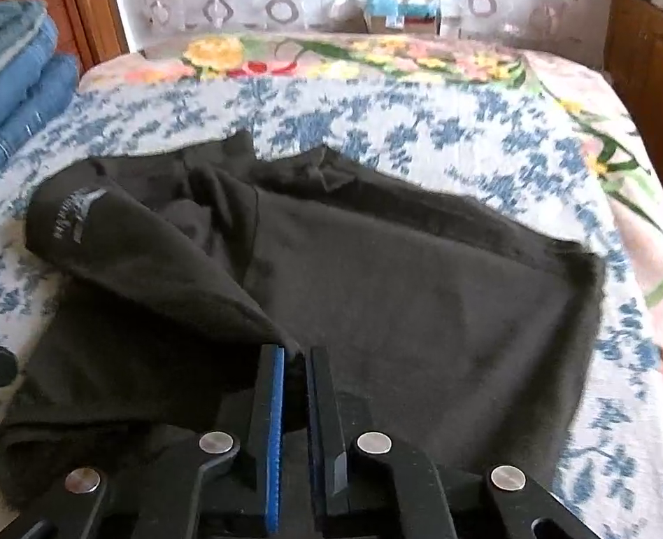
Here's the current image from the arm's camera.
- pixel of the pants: column 401, row 306
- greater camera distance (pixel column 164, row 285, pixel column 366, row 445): pixel column 164, row 285
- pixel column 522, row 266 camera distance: 9.1 in
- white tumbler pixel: white tumbler not visible
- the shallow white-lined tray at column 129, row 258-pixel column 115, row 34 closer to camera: shallow white-lined tray not found
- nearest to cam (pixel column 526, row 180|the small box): pixel column 526, row 180
